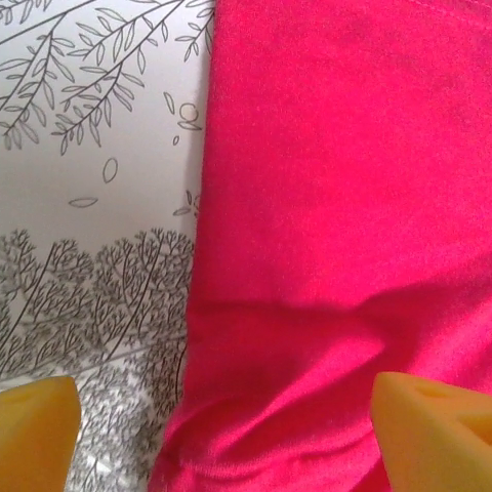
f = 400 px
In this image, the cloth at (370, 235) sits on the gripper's right.
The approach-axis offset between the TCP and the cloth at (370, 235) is 2 in.
